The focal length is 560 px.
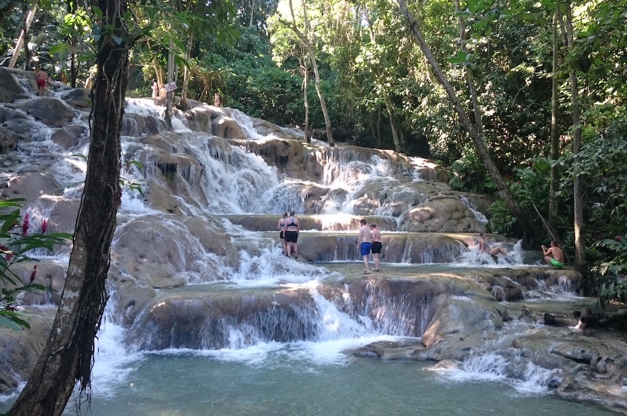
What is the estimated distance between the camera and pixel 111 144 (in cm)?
310

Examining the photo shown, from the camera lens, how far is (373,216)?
59.0ft

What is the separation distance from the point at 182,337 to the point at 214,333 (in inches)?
22.0

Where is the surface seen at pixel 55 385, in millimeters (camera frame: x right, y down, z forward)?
(-1314, 903, 2852)

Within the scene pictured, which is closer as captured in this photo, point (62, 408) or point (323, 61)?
point (62, 408)

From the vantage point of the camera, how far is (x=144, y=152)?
17.5 meters

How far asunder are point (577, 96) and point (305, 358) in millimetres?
8559

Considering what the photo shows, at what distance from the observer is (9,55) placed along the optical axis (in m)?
28.3

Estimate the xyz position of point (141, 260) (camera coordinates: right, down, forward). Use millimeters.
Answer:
(-3804, 1155, 12359)

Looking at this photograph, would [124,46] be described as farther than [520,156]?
No

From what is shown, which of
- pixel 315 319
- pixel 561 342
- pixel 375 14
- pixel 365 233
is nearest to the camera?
pixel 561 342

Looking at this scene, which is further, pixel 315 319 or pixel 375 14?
pixel 375 14

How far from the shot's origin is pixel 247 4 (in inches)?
1524

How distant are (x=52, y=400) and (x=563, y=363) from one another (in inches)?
282

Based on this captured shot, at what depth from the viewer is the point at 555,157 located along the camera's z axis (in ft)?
47.2

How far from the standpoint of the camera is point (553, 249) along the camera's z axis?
46.6 feet

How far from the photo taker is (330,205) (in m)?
20.0

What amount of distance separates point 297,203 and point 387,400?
13390mm

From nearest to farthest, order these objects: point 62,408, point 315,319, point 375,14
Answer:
point 62,408
point 315,319
point 375,14

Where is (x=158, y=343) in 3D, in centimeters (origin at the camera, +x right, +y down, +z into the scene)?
(-272, 238, 983)

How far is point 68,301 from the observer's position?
2939 mm

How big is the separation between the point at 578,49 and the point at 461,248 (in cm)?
673

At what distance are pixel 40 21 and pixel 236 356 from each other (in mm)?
26807
